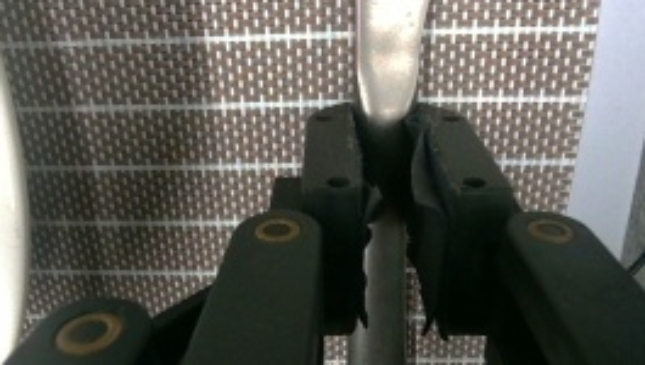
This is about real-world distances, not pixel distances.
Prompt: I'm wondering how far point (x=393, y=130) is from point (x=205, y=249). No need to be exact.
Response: 5 cm.

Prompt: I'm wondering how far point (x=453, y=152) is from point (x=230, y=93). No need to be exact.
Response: 5 cm.

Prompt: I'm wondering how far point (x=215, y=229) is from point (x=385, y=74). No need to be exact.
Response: 5 cm.

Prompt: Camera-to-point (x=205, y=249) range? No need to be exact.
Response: 12 cm.

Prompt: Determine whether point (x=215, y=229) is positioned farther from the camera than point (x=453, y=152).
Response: Yes.

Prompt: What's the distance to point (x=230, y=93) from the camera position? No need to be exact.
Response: 10 cm.

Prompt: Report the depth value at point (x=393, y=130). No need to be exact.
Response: 10 cm.

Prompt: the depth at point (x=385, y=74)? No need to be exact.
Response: 9 cm.

